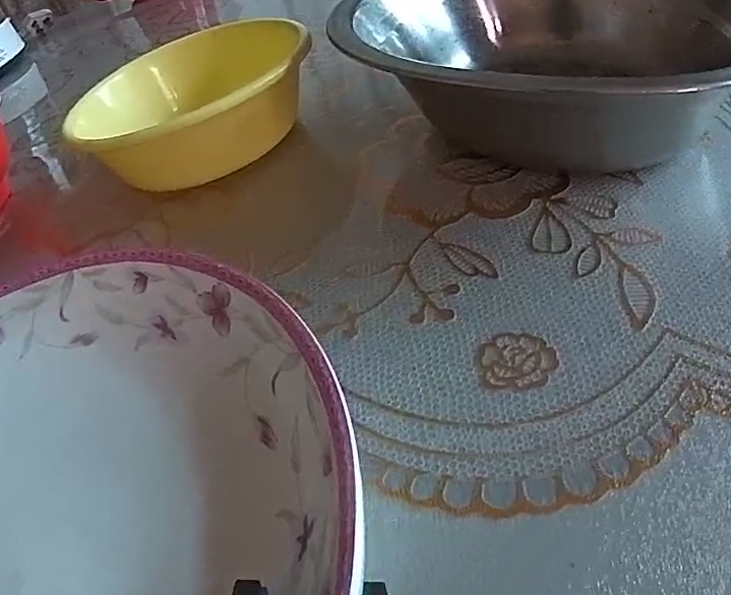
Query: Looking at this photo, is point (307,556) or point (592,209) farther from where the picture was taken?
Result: point (592,209)
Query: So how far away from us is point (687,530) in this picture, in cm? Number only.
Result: 11.8
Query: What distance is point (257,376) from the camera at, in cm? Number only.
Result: 15.8
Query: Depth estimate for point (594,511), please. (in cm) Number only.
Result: 12.6
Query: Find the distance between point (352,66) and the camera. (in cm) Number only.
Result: 31.8
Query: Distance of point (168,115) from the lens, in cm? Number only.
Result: 29.7
